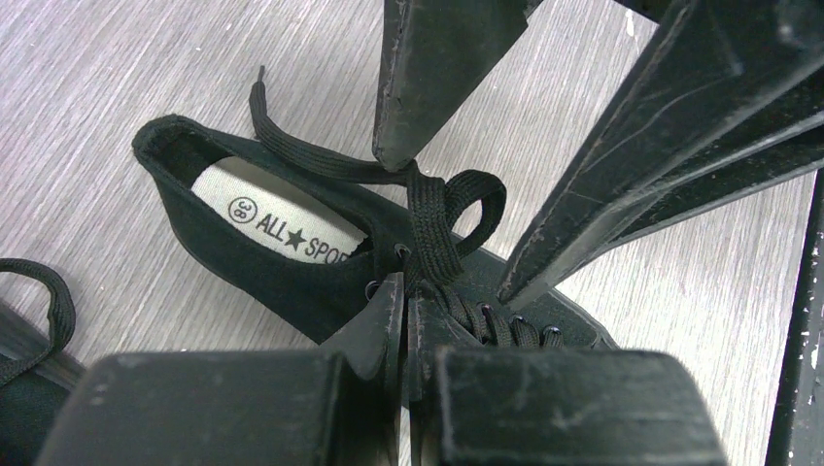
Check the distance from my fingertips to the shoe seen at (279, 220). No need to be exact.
8 cm
